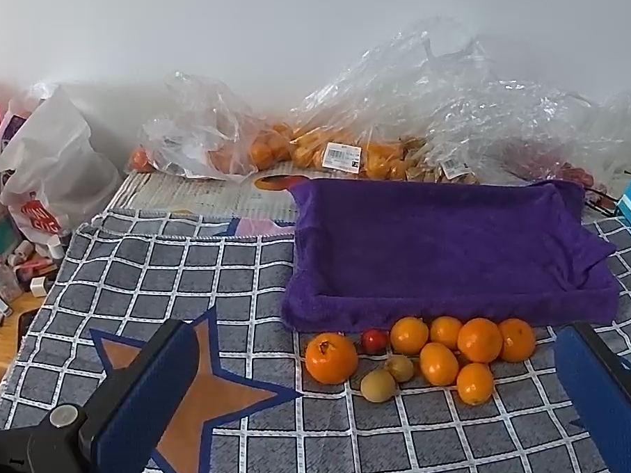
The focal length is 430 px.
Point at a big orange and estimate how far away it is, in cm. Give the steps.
Position in the image: (330, 357)
Edges: (303, 358), (358, 358)
Size in the image = 358 − 303 = 55 px
True size ≈ 4.4 cm
Depth = focal length × true size / size in the image = 430 × 4.4 / 55 = 34.4 cm
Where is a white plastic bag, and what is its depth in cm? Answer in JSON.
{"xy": [44, 171], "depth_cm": 48.8}
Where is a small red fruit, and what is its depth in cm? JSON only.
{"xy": [376, 339], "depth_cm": 35.4}
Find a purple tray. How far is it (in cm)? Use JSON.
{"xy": [442, 254], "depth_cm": 48.0}
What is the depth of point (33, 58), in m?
0.546
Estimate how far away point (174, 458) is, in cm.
24.4
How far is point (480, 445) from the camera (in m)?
0.284
